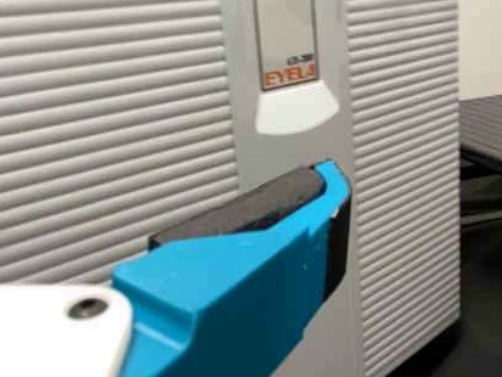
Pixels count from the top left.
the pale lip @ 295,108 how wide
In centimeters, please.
approx. 2.4 cm
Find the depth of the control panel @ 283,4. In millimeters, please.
approx. 264 mm
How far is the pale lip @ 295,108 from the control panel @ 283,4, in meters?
approx. 0.052 m
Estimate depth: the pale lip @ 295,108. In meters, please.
approx. 0.275 m
